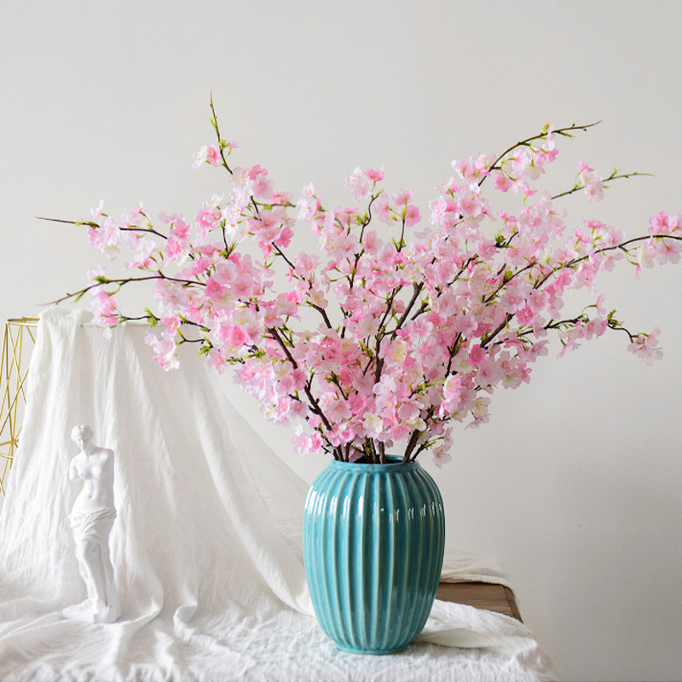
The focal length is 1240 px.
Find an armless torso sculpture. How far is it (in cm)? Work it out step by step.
Pixel: (93, 529)
Opposite edges: (88, 427), (96, 621)
Span in pixels = √((96 − 88)² + (621 − 427)²) = 194 px
Actual span ≈ 27.4 cm
Depth = focal length × actual span / span in pixels = 1240 × 27.4 / 194 = 175.1 cm
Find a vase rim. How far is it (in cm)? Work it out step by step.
Pixel: (375, 467)
Opposite edges: (330, 465), (419, 464)
Span in pixels = √((419 − 330)² + (465 − 464)²) = 89 px
Actual span ≈ 11.7 cm
Depth = focal length × actual span / span in pixels = 1240 × 11.7 / 89 = 163.0 cm
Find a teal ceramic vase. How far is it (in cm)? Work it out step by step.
Pixel: (373, 552)
Opposite edges: (370, 653), (375, 464)
Span in pixels = √((375 − 370)² + (653 − 464)²) = 189 px
Actual span ≈ 24.8 cm
Depth = focal length × actual span / span in pixels = 1240 × 24.8 / 189 = 162.7 cm
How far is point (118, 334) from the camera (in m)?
1.87
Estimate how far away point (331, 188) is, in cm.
231.5
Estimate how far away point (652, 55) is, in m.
2.29
